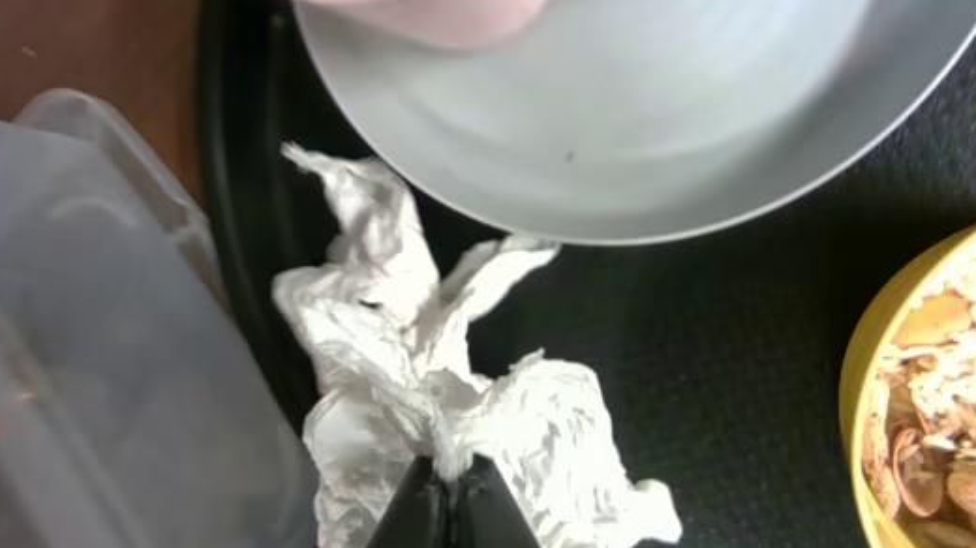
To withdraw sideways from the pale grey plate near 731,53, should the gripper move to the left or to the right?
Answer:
left
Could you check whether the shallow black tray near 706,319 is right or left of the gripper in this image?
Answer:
right
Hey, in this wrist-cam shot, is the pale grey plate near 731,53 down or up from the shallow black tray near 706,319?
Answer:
up
